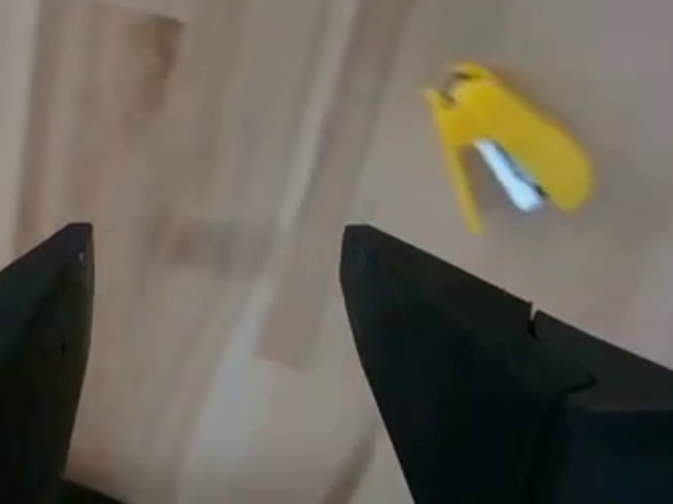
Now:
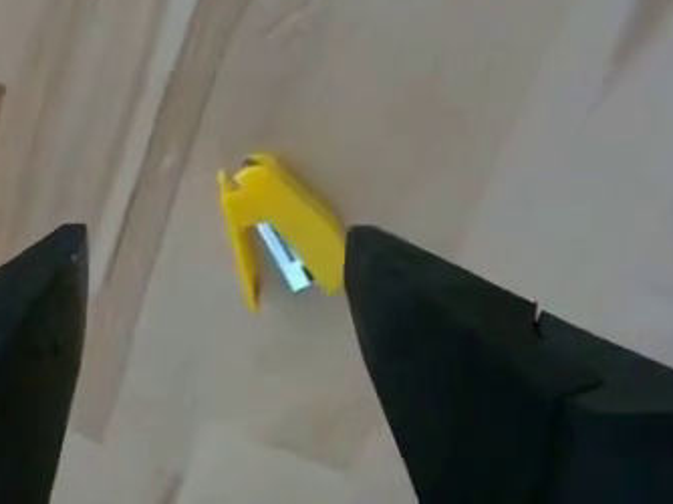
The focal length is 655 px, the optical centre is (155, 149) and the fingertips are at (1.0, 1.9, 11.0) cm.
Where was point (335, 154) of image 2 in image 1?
[560, 58]
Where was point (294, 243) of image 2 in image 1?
[521, 160]
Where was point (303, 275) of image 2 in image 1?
[533, 193]
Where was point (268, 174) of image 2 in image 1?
[487, 89]
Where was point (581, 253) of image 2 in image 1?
out of view
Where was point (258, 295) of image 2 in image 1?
[481, 216]
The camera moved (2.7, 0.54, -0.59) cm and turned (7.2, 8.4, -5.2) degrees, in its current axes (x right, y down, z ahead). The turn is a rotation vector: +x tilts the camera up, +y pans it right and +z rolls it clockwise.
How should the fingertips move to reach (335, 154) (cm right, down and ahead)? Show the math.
In image 1: (560, 58)
Lens distortion: small
Without the rotation = (560, 58) rotated by (-7.2, -8.4, 5.2) degrees = (438, 174)
Parallax in x = 438 − 335 = 103 px
Pixels from centre = 438 − 155 = 283 px
Depth = (focal length × move right − pixels from centre × move ahead) ÷ parallax = (655 × 2.7 − 283 × (-0.59)) ÷ 103 = (1768.5 − (-166.97)) ÷ 103 = 1935.47 ÷ 103 = 18.8 cm
Right of the camera = (x − centre x) × depth ÷ focal length = (335 − 155) × 18.8 ÷ 655 = 5.2 cm
Down from the camera = (y − centre y) × depth ÷ focal length = (154 − 149) × 18.8 ÷ 655 = 0.1 cm
Offset = (right, down, depth) − fingertips = (5.2, 0.1, 18.8) − (1.0, 1.9, 11.0) = (4.2, -1.8, 7.8) cm
Between the fingers? no
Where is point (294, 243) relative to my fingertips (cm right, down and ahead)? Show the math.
In image 1: (521, 160)
Lens distortion: small
Without the rotation = (521, 160) rotated by (-7.2, -8.4, 5.2) degrees = (402, 267)
Parallax in x = 402 − 294 = 108 px
Pixels from centre = 402 − 155 = 247 px
Depth = (focal length × move right − pixels from centre × move ahead) ÷ parallax = (655 × 2.7 − 247 × (-0.59)) ÷ 108 = (1768.5 − (-145.73)) ÷ 108 = 1914.23 ÷ 108 = 17.7 cm
Right of the camera = (x − centre x) × depth ÷ focal length = (294 − 155) × 17.7 ÷ 655 = 3.8 cm
Down from the camera = (y − centre y) × depth ÷ focal length = (243 − 149) × 17.7 ÷ 655 = 2.5 cm
Offset = (right, down, depth) − fingertips = (3.8, 2.5, 17.7) − (1.0, 1.9, 11.0) = (2.8, 0.6, 6.7) cm
Between the fingers? no
